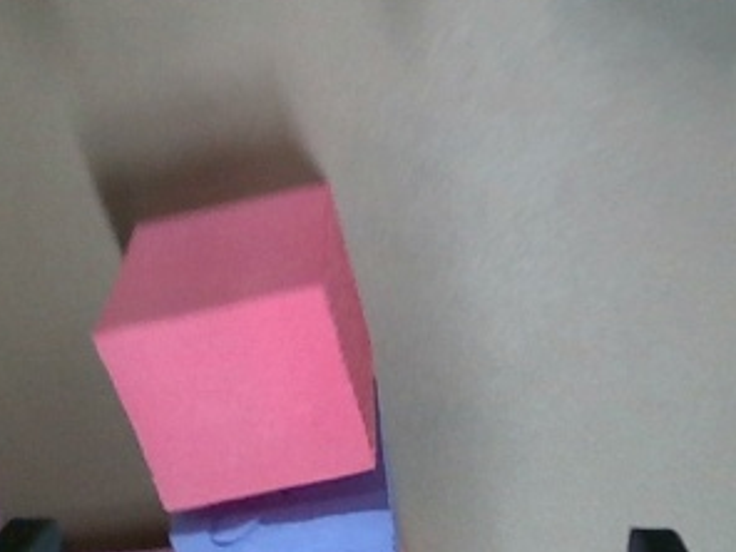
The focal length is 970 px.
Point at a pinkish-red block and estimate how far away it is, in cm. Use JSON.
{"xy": [234, 339], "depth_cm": 23.2}
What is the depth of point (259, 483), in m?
0.253
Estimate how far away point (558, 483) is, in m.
0.343
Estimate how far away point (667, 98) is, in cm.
27.9
